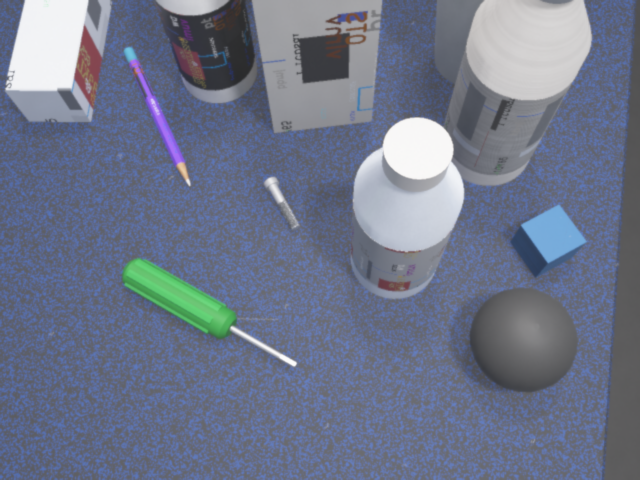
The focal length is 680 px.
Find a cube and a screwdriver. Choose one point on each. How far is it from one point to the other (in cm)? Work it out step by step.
Cube: pixel (547, 241), depth ~ 39.5 cm
Screwdriver: pixel (187, 303), depth ~ 39.4 cm
Gap in the image plane ~ 21.2 cm
Depth gap = 39.5 - 39.4 = 0.1 cm
Straight-line distance = sqrt(gap in the image plane**2 + depth gap**2) = sqrt(21.2**2 + 0.1**2) = 21.2 cm
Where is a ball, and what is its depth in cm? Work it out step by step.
Pixel: (523, 339)
Opposite edges: (470, 340), (577, 340)
Apparent size = 577 - 470 = 107 px
Physical size ~ 5.5 cm
Depth = focal length * physical size / apparent size = 680 * 5.5 / 107 = 35.0 cm
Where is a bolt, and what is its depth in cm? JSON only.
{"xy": [281, 202], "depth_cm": 43.0}
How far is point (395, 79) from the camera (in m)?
0.470
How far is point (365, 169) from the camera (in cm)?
32.9
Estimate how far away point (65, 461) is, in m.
0.382
